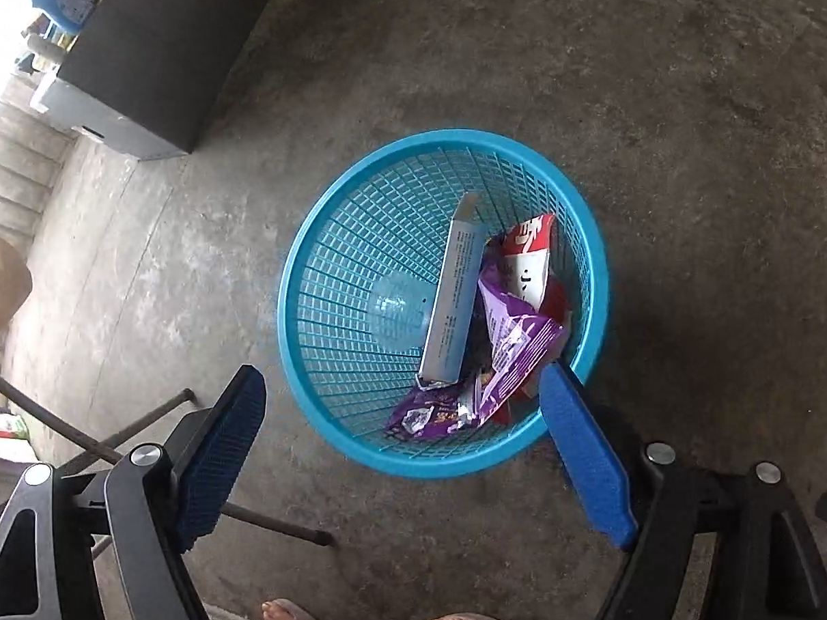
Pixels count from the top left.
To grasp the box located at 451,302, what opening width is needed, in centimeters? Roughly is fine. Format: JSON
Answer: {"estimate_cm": 3}
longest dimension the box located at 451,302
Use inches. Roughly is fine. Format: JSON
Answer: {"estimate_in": 6}
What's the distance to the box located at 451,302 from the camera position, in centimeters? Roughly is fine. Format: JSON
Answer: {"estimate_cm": 31}
